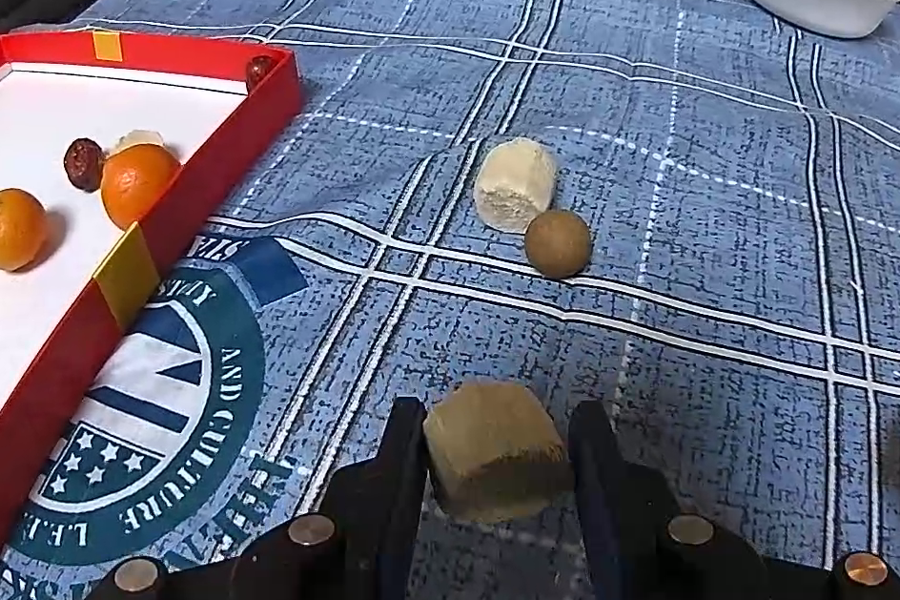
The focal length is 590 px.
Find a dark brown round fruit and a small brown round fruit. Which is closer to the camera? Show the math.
Dark brown round fruit: at (82, 158), depth ≈ 20.2 cm
Small brown round fruit: at (559, 244), depth ≈ 17.7 cm
Depths: 17.7 < 20.2
Closer: small brown round fruit
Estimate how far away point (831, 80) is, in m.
0.283
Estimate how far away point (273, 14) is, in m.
0.324
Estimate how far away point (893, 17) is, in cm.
37.4
